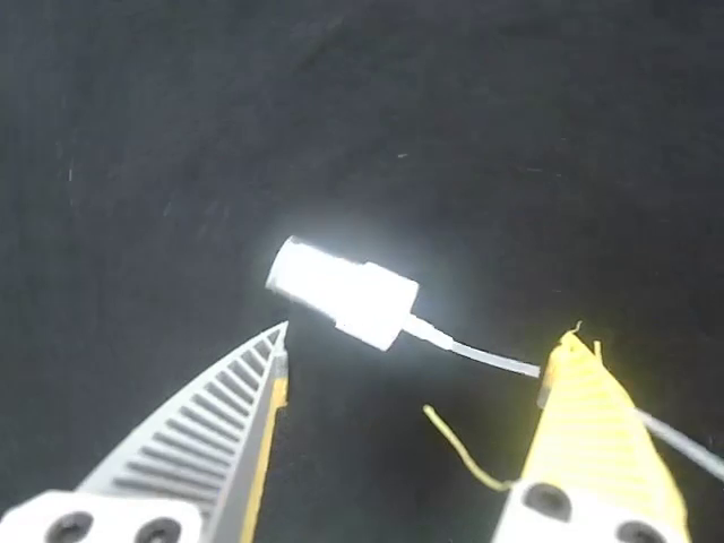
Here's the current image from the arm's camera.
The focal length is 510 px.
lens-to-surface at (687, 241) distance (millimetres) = 168
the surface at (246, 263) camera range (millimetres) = 171
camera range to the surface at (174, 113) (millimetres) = 170
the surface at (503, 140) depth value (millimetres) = 167
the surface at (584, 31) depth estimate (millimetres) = 164
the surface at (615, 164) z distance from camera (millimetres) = 166
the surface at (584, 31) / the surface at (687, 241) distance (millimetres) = 76
